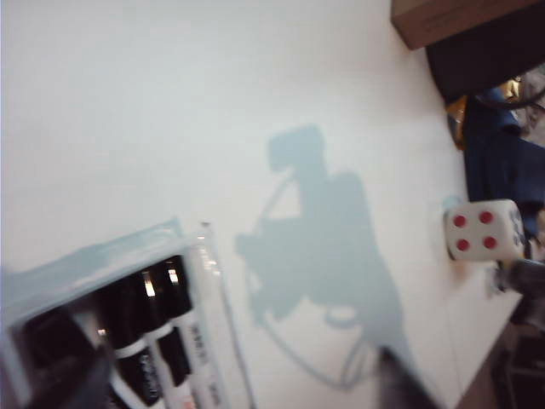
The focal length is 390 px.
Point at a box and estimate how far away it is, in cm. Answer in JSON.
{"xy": [422, 21], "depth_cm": 49.7}
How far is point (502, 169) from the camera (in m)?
0.635
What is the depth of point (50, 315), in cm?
15.8
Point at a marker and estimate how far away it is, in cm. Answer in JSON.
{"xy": [163, 338], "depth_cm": 19.6}
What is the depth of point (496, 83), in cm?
59.0
